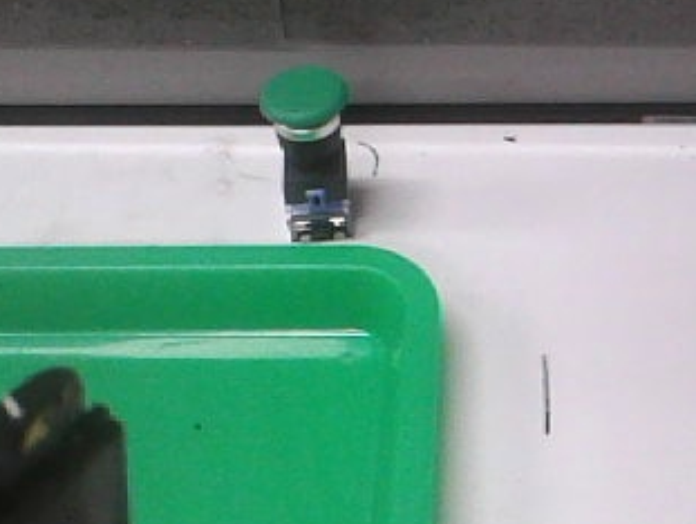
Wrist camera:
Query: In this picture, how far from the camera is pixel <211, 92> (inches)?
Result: 22.6 inches.
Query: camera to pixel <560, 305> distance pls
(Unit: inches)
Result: 18.7 inches.
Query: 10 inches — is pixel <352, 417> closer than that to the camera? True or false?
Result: False.
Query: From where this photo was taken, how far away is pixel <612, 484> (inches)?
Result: 16.3 inches.
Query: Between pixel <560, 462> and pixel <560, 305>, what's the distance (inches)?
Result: 3.0 inches.
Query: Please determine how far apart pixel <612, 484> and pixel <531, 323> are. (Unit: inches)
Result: 3.2 inches.
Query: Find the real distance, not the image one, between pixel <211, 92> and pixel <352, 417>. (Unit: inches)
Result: 8.3 inches.
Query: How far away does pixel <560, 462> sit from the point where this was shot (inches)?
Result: 16.7 inches.
